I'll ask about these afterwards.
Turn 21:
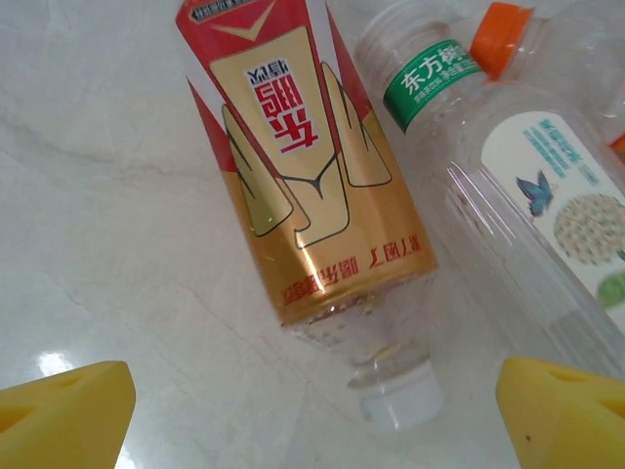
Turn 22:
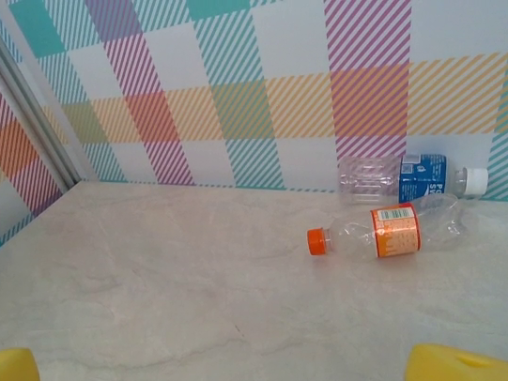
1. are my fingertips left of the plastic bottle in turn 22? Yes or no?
yes
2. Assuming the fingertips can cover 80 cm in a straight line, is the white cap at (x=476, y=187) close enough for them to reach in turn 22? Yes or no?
yes
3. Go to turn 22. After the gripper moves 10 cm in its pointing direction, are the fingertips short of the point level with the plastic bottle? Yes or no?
yes
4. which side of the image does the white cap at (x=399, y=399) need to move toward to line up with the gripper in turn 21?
left
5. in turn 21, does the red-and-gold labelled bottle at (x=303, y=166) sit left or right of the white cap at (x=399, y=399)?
left
